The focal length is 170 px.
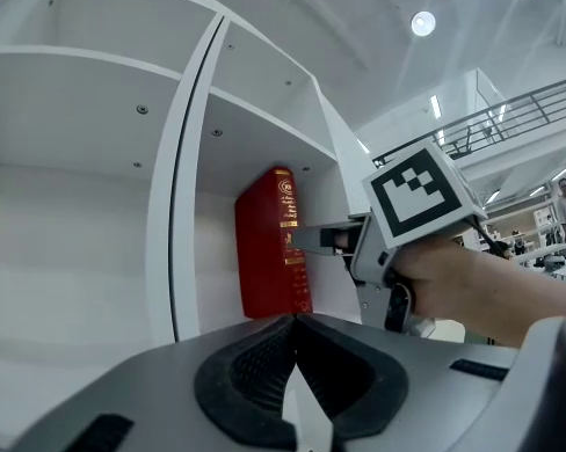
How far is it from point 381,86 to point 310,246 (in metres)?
4.694

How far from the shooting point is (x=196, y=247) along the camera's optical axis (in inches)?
13.17

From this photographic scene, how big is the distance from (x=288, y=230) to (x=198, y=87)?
0.742 ft

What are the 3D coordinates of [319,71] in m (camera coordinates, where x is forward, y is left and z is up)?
(2.765, -0.691, 3.067)

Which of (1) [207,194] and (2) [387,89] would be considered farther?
(2) [387,89]

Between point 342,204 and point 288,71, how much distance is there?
0.387 m

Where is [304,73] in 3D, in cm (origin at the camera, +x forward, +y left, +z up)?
(38.5, -5.4, 41.3)

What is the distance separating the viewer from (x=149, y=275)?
0.318 feet

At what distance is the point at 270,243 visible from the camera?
0.291 meters

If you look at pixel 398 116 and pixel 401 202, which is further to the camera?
pixel 398 116

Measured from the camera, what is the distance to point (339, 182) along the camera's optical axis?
322 millimetres

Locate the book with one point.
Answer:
[270, 245]

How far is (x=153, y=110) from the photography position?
16.4 cm

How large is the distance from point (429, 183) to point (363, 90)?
4574 millimetres

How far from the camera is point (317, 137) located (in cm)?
36.9

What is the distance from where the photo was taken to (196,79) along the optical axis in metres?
0.158

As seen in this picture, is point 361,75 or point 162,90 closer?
point 162,90

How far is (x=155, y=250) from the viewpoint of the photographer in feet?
0.340
